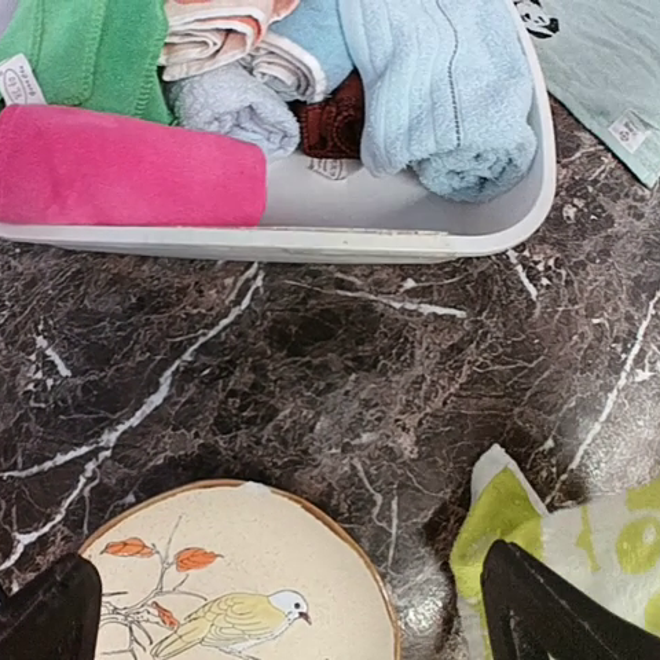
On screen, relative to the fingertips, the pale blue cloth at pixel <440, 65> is higher.
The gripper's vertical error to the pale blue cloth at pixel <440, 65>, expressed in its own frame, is 13.4 cm up.
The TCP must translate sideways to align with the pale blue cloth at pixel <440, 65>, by 8.9 cm to the right.
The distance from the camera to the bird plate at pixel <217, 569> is 25.0 cm.
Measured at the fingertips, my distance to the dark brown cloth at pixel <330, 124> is 24.9 cm.
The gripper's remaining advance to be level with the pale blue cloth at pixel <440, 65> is 21.6 cm.
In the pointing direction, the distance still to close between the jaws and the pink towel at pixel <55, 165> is 15.2 cm.
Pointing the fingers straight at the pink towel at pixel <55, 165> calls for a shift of 11.2 cm to the left and 7.9 cm up.
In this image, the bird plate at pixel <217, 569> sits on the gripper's left.
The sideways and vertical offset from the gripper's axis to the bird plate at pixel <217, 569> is 4.0 cm to the left and 14.2 cm down.
